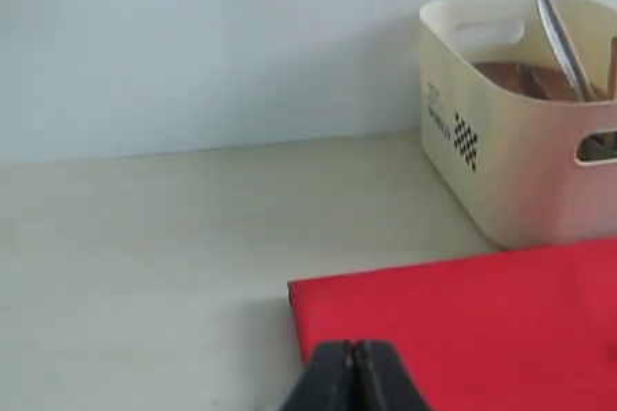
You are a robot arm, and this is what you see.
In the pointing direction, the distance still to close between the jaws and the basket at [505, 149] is 37.9 cm.
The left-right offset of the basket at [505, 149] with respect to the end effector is 11.1 cm to the right.
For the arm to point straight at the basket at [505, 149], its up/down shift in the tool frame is 6.1 cm down.
